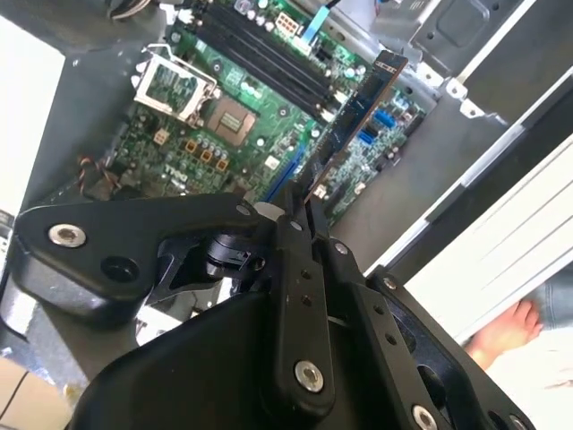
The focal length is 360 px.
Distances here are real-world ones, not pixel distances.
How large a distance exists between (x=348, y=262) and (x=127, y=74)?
286 millimetres

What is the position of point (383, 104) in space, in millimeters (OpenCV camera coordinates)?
(96, -108, 345)

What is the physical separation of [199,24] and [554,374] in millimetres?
1069

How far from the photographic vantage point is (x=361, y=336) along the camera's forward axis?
8.2 cm

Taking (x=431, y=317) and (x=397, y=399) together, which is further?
(x=431, y=317)

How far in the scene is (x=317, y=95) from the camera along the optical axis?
0.338 metres

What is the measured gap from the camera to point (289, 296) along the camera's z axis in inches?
3.15

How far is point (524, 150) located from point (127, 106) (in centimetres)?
34.3

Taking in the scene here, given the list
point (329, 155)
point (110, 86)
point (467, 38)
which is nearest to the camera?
point (329, 155)

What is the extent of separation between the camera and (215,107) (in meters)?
0.352

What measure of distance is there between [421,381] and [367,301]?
0.023 meters

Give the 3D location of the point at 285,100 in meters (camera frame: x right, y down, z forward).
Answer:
(-0.001, -0.112, 0.348)

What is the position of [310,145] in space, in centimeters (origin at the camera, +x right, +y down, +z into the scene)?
(2.5, -7.2, 36.9)

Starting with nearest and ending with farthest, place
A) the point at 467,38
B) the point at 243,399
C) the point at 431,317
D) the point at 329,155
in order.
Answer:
the point at 243,399 → the point at 431,317 → the point at 329,155 → the point at 467,38

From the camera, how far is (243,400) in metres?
0.060

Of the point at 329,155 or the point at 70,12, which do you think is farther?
the point at 70,12

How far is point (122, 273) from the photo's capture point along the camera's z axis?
2.79 inches

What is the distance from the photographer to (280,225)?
11.7 cm

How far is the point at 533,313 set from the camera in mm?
798

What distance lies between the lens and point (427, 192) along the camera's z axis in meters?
0.286

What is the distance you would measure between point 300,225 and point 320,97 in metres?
0.245

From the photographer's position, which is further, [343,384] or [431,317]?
[431,317]

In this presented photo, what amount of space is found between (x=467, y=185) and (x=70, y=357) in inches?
8.82
